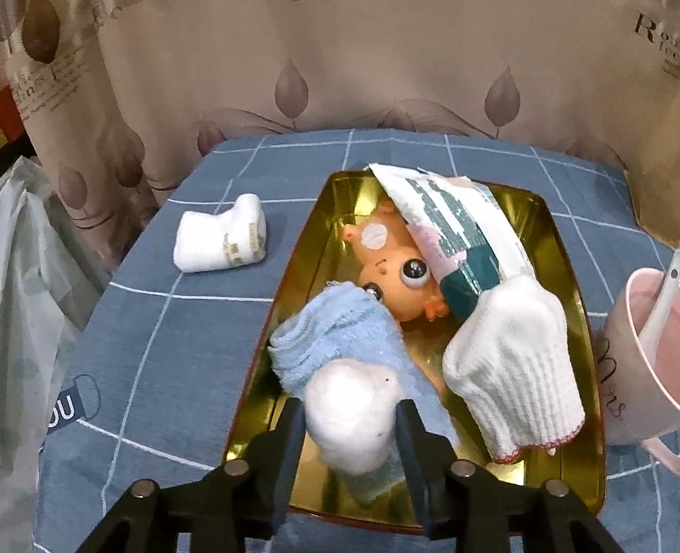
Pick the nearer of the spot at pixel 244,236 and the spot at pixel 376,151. spot at pixel 244,236
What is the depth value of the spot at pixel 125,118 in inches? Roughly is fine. 13
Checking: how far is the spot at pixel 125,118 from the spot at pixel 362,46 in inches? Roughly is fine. 13
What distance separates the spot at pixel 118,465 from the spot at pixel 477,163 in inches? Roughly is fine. 18
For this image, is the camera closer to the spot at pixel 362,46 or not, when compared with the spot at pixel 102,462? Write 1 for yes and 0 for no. 0
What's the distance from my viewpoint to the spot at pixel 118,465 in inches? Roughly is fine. 6
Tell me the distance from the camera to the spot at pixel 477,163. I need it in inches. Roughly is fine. 13
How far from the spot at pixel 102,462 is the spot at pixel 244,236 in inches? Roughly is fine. 8
